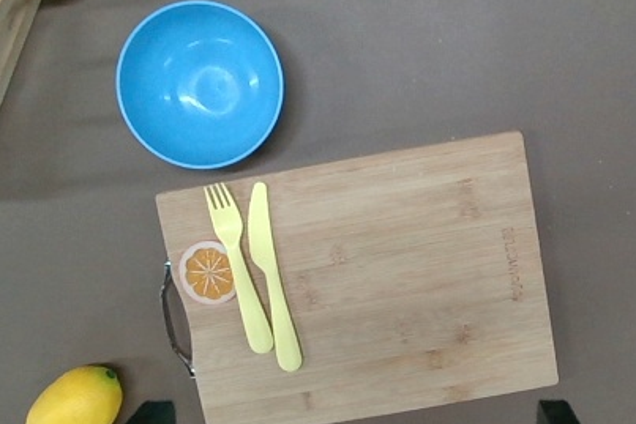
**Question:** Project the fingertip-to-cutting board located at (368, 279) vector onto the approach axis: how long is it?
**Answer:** about 0.383 meters

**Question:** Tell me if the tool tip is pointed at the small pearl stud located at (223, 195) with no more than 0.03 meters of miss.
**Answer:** This photo doesn't show any small pearl stud.

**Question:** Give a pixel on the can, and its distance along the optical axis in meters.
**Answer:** I can't see the can here.

